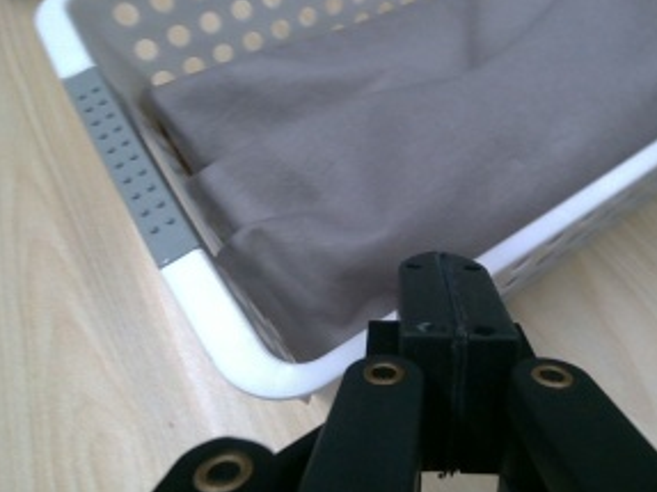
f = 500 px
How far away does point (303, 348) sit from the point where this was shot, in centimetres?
roughly 18.1 centimetres
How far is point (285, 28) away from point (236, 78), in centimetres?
roughly 3.8 centimetres
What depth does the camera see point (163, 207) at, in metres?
roughly 0.126 metres
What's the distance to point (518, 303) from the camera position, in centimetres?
roughly 18.2 centimetres
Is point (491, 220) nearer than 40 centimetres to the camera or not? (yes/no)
yes
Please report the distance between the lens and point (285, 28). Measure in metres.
roughly 0.243 metres
